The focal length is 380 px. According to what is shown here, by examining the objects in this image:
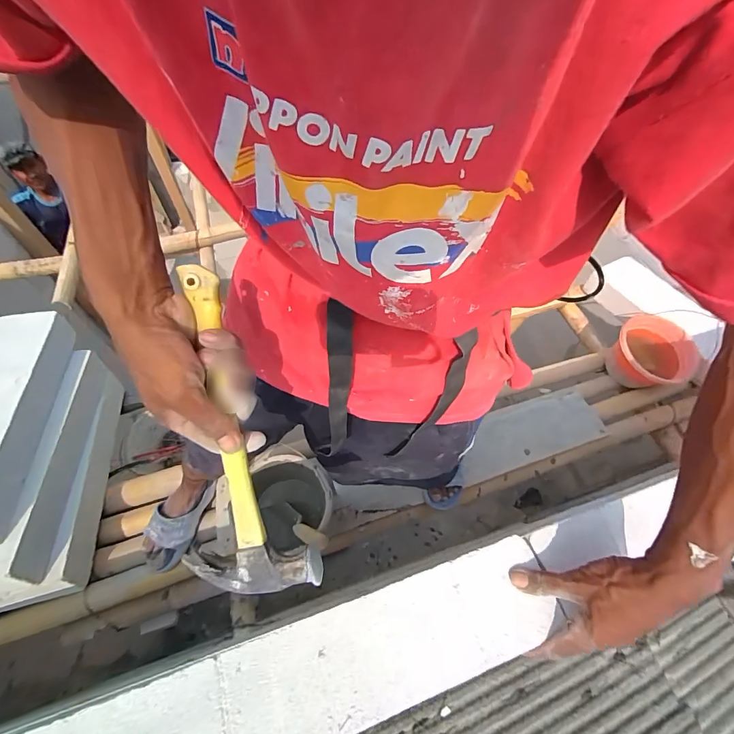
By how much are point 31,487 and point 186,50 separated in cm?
99.0

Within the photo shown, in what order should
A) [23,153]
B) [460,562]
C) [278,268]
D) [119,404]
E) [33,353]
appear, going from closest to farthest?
[278,268], [460,562], [33,353], [119,404], [23,153]

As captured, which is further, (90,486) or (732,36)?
(90,486)

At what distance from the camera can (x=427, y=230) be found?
7.19 inches

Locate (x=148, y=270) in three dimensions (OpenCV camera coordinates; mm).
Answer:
(-168, -74, 294)

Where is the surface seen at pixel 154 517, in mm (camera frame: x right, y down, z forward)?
(-517, 366, 928)

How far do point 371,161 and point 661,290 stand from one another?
147.6 cm

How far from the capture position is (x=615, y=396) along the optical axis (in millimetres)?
1356

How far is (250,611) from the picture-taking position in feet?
3.329

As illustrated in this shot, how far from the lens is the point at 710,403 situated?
0.885 ft

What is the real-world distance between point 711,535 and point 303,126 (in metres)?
0.373

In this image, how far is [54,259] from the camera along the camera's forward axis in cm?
155.4

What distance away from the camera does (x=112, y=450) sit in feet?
3.522

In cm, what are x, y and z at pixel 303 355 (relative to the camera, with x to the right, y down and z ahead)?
(-6.6, -1.2, 39.6)

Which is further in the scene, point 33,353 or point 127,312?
point 33,353

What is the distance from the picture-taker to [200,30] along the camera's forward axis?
16.2 centimetres

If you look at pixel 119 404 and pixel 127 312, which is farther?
pixel 119 404

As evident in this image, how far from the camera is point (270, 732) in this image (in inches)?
13.45

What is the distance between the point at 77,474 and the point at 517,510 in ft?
8.240

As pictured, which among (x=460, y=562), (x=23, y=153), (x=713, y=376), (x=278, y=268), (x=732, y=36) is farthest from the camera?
(x=23, y=153)

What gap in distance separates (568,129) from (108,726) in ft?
1.803

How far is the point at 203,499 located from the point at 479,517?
6.875ft

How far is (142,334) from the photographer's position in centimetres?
27.5
